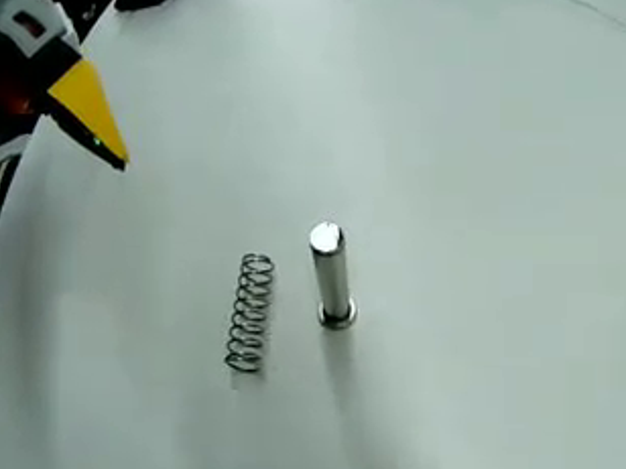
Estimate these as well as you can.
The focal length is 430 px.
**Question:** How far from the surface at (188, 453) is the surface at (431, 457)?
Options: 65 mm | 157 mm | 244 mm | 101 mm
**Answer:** 101 mm

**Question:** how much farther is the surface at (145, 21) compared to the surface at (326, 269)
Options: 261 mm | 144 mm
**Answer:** 261 mm

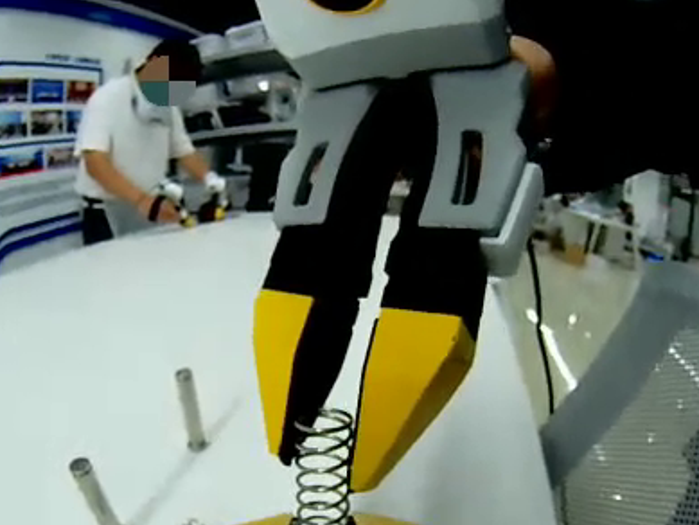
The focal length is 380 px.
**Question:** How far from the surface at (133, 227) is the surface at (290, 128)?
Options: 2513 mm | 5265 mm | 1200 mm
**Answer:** 1200 mm

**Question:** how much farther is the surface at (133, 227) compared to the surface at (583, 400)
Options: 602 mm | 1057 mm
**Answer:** 1057 mm

